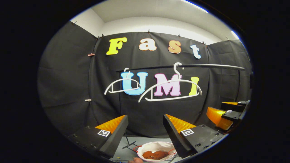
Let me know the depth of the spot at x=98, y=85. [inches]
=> approx. 33.6 inches
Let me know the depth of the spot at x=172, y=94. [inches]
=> approx. 33.4 inches
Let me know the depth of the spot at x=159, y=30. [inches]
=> approx. 34.5 inches
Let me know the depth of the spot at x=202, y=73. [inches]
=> approx. 33.5 inches
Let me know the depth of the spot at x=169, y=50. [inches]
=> approx. 33.8 inches
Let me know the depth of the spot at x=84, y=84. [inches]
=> approx. 27.9 inches
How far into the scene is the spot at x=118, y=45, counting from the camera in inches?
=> approx. 33.5 inches
